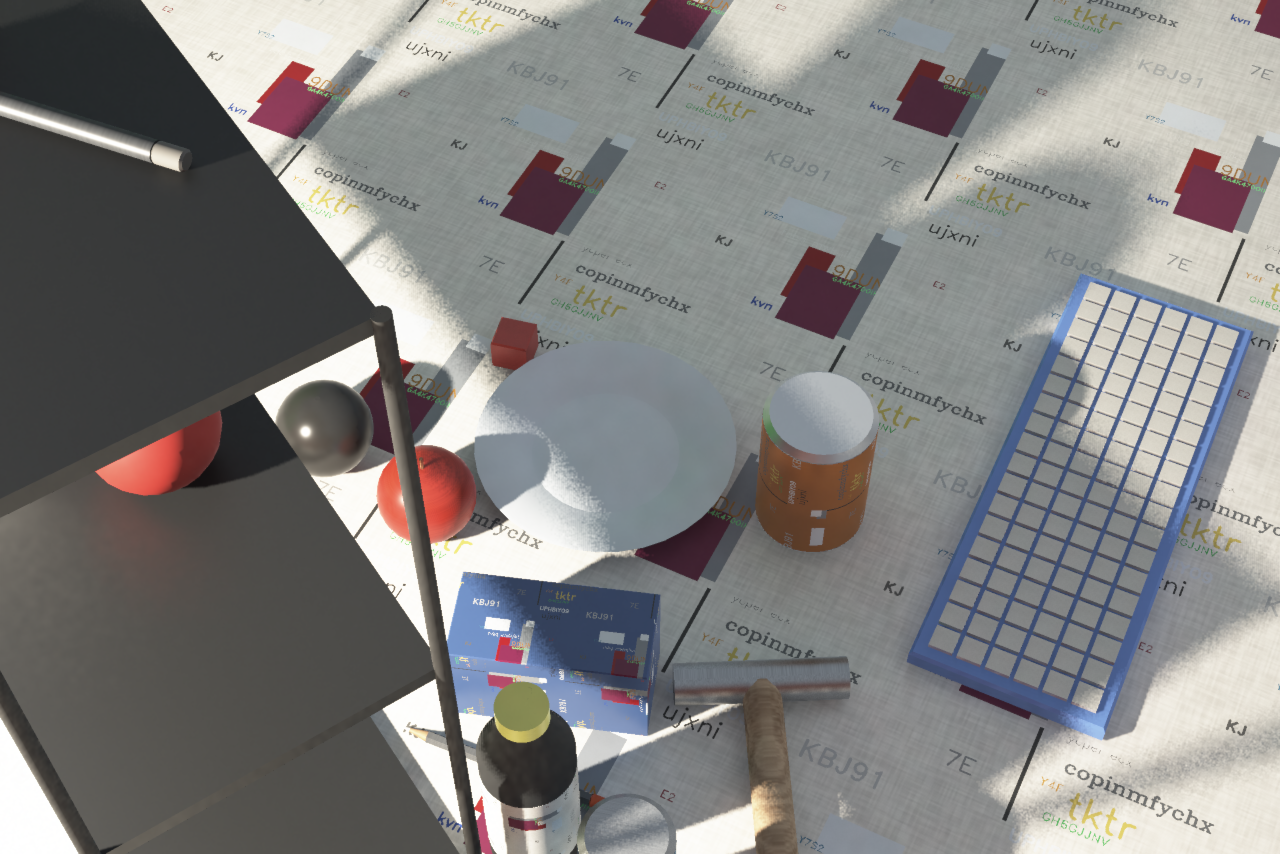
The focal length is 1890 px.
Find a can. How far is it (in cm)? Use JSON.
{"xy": [815, 460], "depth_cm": 118.0}
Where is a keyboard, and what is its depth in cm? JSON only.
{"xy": [1083, 507], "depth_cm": 127.1}
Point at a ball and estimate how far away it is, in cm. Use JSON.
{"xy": [326, 426], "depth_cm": 125.6}
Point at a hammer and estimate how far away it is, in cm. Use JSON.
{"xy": [765, 725], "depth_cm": 116.1}
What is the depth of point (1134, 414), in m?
1.314
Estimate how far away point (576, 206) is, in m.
1.457
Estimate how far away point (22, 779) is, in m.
1.168
